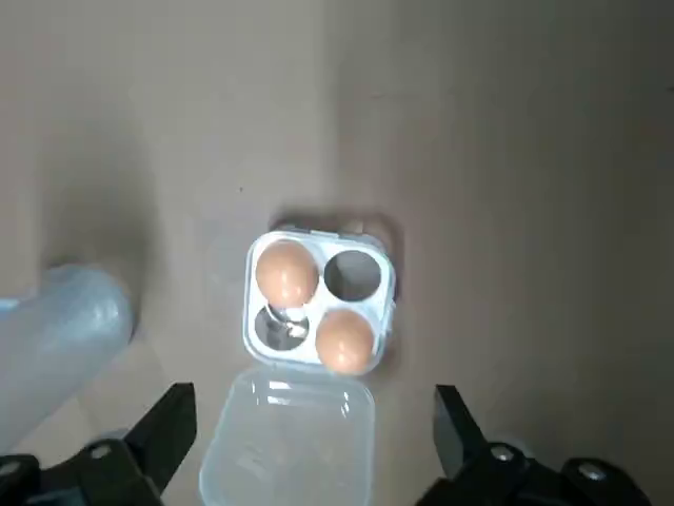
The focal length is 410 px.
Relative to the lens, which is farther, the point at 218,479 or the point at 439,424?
the point at 218,479

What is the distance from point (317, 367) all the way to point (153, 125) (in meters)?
0.22

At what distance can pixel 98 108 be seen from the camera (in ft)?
0.97

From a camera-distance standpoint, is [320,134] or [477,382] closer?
[320,134]

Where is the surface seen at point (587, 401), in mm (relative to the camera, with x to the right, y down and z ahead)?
(206, 118, 336)

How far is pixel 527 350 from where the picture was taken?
32.7cm

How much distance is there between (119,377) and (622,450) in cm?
44.5

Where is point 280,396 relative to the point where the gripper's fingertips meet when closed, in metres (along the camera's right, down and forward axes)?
(-0.036, 0.054, 0.152)

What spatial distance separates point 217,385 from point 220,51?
10.53 inches

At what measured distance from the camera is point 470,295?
317 mm

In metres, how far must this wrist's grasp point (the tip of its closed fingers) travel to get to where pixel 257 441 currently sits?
0.14

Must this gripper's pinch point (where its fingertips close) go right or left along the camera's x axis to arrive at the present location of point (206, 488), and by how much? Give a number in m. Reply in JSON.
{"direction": "left", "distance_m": 0.069}

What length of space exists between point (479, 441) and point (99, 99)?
1.074 feet

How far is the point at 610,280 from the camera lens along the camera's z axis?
1.003 ft

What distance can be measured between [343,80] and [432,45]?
62 millimetres

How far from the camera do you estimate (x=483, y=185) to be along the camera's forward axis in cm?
29.2

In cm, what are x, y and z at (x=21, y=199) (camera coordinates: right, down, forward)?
(-25.2, -4.7, 32.2)

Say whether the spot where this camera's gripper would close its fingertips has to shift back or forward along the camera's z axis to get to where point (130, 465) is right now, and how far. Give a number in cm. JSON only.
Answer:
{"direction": "back", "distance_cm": 6.5}

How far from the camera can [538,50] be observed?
0.27 m

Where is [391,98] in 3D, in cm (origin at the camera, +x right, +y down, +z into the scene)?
(3.6, -11.0, 28.0)

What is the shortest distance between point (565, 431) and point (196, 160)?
37.4cm

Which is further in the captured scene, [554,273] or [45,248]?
[45,248]

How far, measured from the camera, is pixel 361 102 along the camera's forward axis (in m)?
0.28

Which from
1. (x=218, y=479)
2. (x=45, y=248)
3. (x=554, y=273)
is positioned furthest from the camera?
(x=45, y=248)

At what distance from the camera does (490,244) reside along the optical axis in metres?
0.30

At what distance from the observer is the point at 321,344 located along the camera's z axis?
0.940 feet

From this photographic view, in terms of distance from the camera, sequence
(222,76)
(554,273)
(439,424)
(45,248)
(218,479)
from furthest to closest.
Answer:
(45,248) > (554,273) > (222,76) > (218,479) > (439,424)
